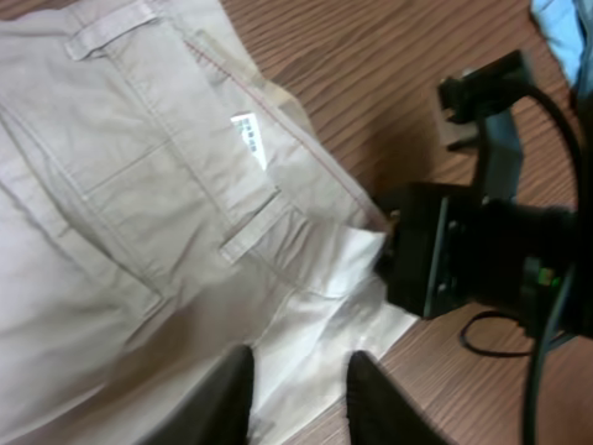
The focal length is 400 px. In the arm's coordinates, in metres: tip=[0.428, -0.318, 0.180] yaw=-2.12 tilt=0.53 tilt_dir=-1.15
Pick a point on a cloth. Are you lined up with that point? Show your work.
Cloth: pixel (119, 254)
Where the gripper would land: (216, 269)
Gap right in the image ≈ -0.058 m
Gap up in the image ≈ 0.011 m
Image right, in the arm's axes = (cos(yaw), sin(yaw)) = (cos(-2.12), sin(-2.12)) = (-0.522, -0.853)
Image up, in the arm's axes = (-sin(yaw), cos(yaw)) = (0.853, -0.522)
Move = gap right · image right + gap up · image up = -0.058 · (-0.522, -0.853) + 0.011 · (0.853, -0.522) = (0.040, 0.044) m
Target = tip + move = (0.428, -0.318) + (0.040, 0.044) = (0.468, -0.274) m
Distance to move = √(0.040² + 0.044²) = 0.059 m
Lined up (within 0.02 m)? 0.059 ≥ 0.02, so no
